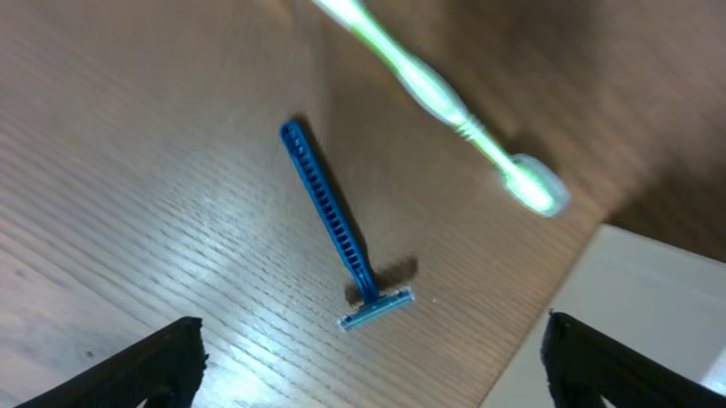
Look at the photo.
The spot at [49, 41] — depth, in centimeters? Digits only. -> 17
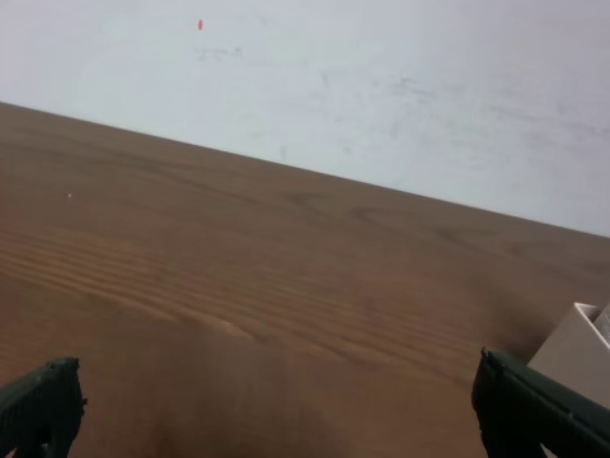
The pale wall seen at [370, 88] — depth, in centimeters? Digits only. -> 56
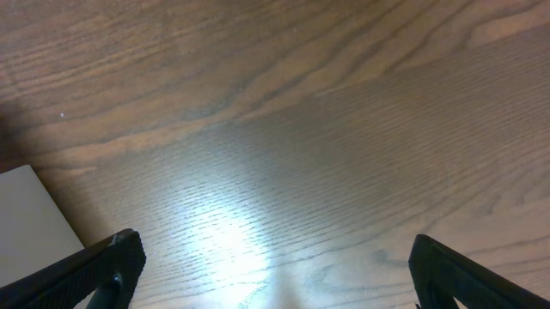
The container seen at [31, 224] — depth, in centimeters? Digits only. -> 23
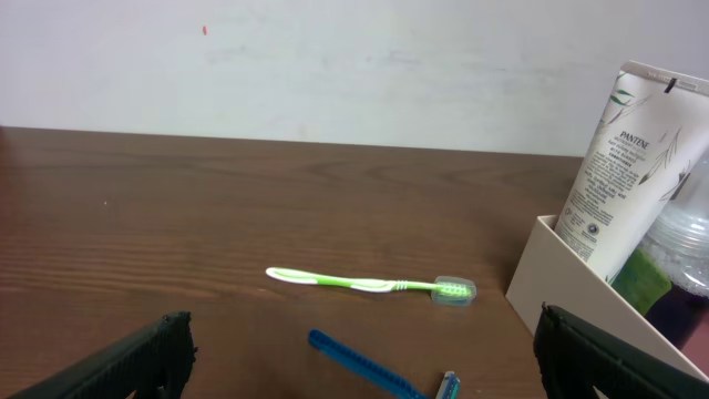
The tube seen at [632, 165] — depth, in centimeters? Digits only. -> 22
